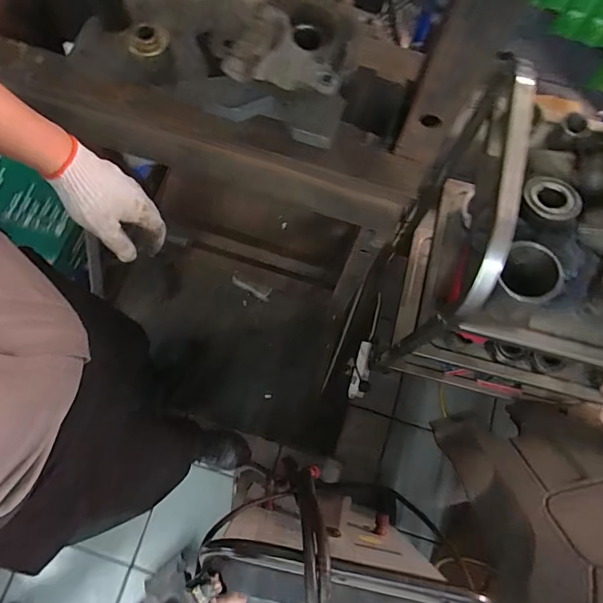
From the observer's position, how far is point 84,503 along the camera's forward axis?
1.700 feet

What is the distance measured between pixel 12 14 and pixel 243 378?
101.0cm

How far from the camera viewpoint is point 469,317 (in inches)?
25.91

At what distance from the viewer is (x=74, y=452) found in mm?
508

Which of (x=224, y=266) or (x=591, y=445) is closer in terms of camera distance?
(x=591, y=445)

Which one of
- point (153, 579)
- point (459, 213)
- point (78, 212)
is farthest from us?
point (153, 579)

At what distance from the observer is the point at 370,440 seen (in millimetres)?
1376

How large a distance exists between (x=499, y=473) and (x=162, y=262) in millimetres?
1106

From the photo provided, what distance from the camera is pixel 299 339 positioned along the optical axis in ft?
4.429

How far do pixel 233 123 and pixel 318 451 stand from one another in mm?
997

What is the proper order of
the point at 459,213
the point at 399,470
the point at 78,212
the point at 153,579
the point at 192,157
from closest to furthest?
the point at 78,212 → the point at 192,157 → the point at 459,213 → the point at 153,579 → the point at 399,470

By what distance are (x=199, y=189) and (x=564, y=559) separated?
1418 mm

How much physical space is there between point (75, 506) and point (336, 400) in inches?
34.65

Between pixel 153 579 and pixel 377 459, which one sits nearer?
pixel 153 579

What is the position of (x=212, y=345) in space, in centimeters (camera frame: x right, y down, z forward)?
(-28.7, 14.3, 136.1)

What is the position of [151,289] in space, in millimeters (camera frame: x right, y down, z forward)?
(-478, -39, 1346)

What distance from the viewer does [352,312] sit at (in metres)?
1.295

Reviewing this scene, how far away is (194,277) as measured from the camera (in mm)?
1354

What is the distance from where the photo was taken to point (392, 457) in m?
1.361

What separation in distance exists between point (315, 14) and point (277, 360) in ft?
3.282

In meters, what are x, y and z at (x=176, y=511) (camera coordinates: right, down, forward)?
(-0.376, 0.629, 1.266)

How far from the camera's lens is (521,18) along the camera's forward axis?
1.231 meters

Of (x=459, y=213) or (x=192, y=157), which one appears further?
(x=459, y=213)
